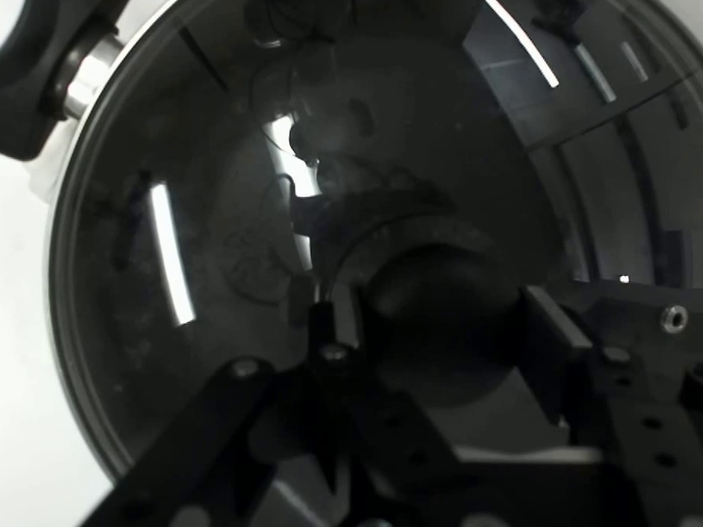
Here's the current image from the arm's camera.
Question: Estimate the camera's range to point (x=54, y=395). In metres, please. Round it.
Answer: approximately 0.33 metres

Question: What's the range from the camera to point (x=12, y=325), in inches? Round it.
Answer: approximately 13 inches

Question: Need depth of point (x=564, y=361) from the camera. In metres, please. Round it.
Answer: approximately 0.14 metres

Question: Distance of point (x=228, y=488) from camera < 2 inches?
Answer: no

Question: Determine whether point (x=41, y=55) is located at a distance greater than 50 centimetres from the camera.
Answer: no

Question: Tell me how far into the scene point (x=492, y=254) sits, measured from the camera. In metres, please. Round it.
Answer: approximately 0.17 metres

